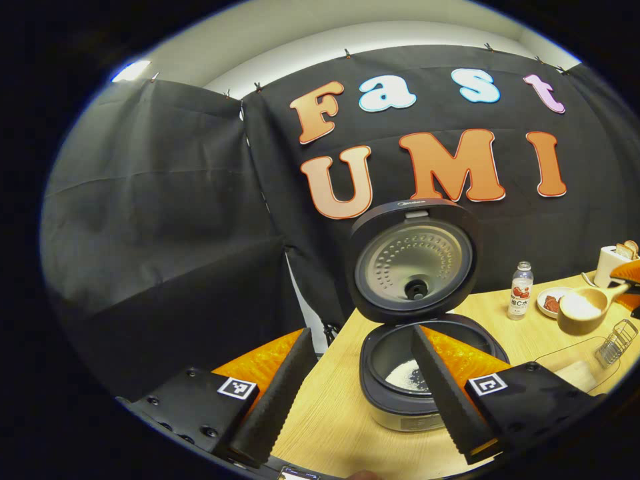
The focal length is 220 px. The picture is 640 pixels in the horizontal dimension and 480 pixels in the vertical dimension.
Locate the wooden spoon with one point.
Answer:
(583, 311)

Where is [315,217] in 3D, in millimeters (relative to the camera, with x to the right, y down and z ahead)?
(-21, -116, 940)

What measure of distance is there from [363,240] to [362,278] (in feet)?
0.268

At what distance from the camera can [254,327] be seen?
78.2 cm

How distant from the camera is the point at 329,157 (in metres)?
0.801

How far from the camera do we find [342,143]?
2.492 ft

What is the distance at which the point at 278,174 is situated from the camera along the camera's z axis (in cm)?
96.5

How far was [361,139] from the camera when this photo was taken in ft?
2.354

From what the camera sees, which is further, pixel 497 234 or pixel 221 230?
pixel 221 230

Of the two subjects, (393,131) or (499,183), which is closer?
(499,183)

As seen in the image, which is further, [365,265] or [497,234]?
[497,234]

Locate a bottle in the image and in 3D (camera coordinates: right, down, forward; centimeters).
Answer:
[519, 300], at (51.8, 18.5, 35.7)

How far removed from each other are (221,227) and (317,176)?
0.450m

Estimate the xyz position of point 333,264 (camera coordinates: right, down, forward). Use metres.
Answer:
(0.063, 0.130, 0.990)

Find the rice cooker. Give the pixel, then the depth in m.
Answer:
[392,355], 0.316 m

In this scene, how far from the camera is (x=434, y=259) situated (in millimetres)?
304

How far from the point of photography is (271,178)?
38.55 inches

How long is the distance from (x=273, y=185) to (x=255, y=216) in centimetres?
19.2

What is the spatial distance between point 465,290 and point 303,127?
3.043 ft

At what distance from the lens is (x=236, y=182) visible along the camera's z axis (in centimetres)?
87.8
